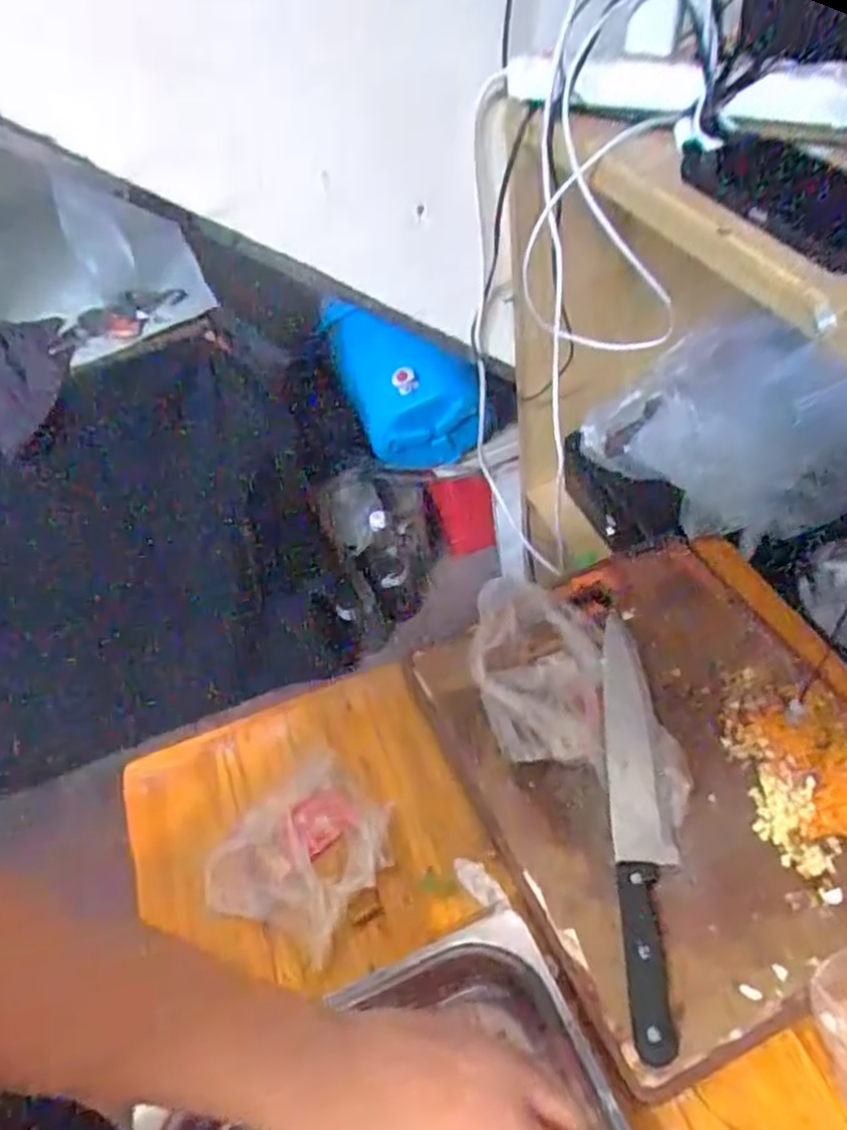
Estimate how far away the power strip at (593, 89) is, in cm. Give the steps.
Edge pixels: (506, 81), (704, 87)
True size across the line of sight: about 15.9 cm
Size in pixels = sqrt((704 - 506)^2 + (87 - 81)^2) = 198 px
Focal length: about 750 px
Distance from the camera = focal length * true size / size in pixels = 750 * 15.9 / 198 = 60.2 cm
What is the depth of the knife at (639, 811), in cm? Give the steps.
Edge pixels: (616, 613), (662, 1068)
True size across the line of sight: about 34.0 cm
Size in pixels = sqrt((662 - 616)^2 + (1068 - 613)^2) = 457 px
Distance from the camera = focal length * true size / size in pixels = 750 * 34.0 / 457 = 55.8 cm
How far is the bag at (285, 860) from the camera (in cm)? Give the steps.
Edge pixels: (327, 750), (222, 916)
True size across the line of sight: about 15.3 cm
Size in pixels = sqrt((327 - 222)^2 + (916 - 750)^2) = 196 px
Distance from the camera = focal length * true size / size in pixels = 750 * 15.3 / 196 = 58.5 cm
